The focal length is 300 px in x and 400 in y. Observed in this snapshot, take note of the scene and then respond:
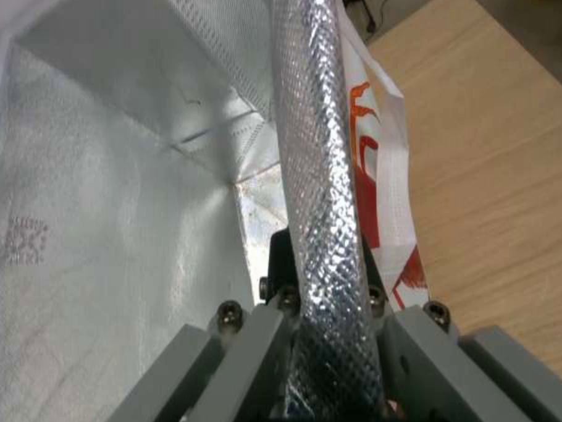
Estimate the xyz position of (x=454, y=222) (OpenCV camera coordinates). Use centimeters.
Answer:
(20.5, 1.0, 34.9)

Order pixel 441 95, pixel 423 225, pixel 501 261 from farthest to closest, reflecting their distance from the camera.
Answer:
pixel 441 95 → pixel 423 225 → pixel 501 261

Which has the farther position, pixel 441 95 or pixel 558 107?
pixel 441 95

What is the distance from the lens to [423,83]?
0.495 meters

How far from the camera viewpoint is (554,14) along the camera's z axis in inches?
53.44

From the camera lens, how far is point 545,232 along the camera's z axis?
0.288 meters

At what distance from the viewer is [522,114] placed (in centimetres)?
36.2

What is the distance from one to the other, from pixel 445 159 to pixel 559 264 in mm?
160

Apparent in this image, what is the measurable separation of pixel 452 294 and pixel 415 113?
243 mm

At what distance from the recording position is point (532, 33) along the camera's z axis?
1.377 meters

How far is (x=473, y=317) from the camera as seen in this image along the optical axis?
29.0 cm

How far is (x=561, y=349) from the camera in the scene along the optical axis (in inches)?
9.54

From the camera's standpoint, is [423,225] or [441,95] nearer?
[423,225]

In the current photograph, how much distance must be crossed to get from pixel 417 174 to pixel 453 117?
0.280ft

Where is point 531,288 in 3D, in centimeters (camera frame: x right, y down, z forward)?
(23.5, 5.5, 27.3)

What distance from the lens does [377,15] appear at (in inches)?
87.74

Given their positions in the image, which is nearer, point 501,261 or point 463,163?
point 501,261

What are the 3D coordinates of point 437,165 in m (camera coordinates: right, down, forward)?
(0.212, -0.046, 0.400)

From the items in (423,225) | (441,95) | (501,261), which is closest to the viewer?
(501,261)

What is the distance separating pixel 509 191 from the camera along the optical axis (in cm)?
32.7

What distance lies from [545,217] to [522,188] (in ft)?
0.116

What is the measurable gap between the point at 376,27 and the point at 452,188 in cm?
208.4
